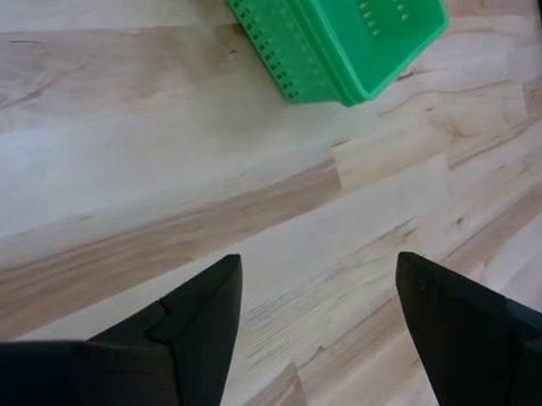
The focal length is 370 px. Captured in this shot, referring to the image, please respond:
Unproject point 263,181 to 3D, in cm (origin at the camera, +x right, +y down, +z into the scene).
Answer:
(-0.5, -1.4, 24.2)

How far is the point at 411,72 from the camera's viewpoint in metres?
0.338

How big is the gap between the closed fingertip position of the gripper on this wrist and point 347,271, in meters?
0.178

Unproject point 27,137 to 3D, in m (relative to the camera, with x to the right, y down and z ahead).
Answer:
(-0.113, -0.031, 0.173)

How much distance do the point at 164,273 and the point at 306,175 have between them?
0.118m

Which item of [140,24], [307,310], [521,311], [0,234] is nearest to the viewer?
[521,311]

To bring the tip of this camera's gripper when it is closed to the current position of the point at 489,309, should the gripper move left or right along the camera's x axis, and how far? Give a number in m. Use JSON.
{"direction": "right", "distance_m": 0.027}

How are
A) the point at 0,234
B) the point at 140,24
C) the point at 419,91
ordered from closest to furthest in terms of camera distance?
the point at 0,234
the point at 140,24
the point at 419,91

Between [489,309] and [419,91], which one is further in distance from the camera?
[419,91]

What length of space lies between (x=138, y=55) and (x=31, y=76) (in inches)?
2.08

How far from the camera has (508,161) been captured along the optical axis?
440mm

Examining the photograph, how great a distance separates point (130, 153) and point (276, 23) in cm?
10.8

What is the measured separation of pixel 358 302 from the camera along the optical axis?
0.284 m

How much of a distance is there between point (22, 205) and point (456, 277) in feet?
0.592

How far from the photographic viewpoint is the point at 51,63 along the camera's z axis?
0.180 meters

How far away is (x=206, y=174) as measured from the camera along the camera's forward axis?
8.66 inches

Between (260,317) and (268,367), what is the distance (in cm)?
3.3

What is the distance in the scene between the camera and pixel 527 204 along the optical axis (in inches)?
18.32

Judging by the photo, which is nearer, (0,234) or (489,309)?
(489,309)

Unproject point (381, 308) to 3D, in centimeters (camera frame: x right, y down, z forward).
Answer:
(9.1, 8.7, 29.7)

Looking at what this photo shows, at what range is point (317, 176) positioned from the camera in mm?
268

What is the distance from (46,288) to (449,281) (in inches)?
6.84

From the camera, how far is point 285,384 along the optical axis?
0.796 ft

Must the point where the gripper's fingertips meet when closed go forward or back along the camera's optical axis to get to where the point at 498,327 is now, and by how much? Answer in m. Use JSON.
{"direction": "back", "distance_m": 0.048}

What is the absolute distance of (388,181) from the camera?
0.311 m

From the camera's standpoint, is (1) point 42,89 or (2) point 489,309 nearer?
(2) point 489,309

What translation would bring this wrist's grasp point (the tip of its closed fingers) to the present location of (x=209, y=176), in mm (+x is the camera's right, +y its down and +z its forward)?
(-51, -36, 113)
